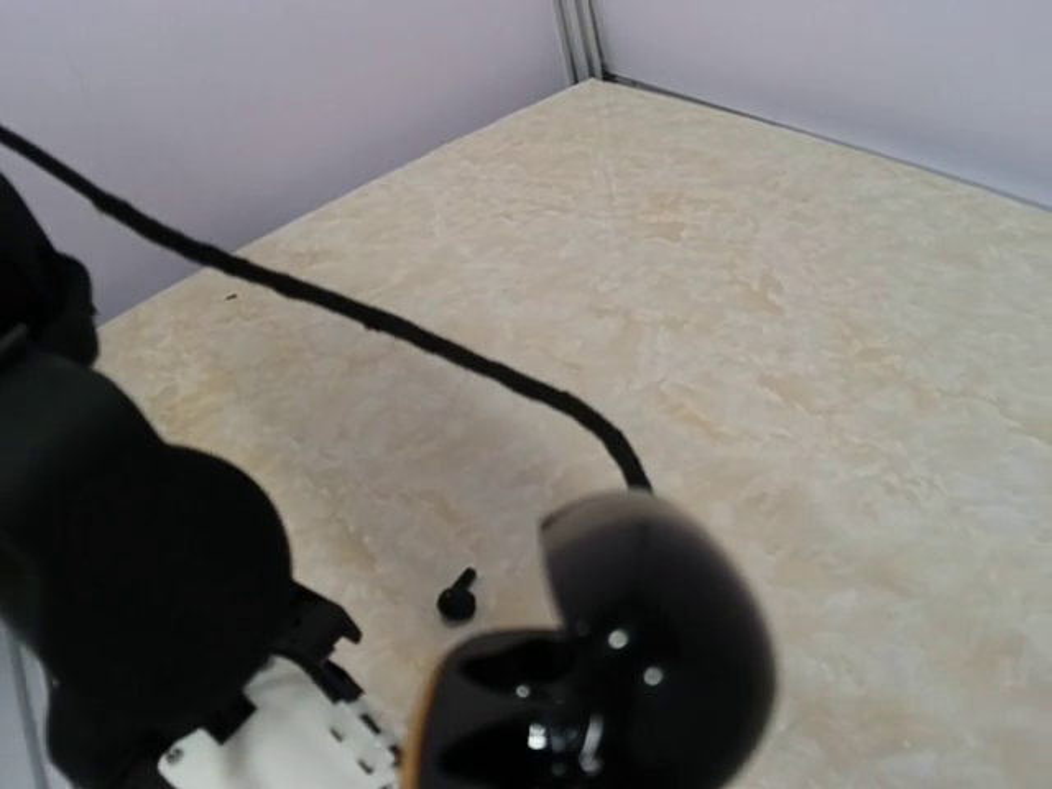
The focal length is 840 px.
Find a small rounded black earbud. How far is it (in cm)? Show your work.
Position in the image: (457, 607)
Edges: (456, 579), (456, 622)
Size in the image = 622 − 579 = 43 px
True size ≈ 2.1 cm
Depth = focal length × true size / size in the image = 840 × 2.1 / 43 = 41.0 cm
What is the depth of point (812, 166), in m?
0.660
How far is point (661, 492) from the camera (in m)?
0.430
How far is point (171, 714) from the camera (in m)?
0.155
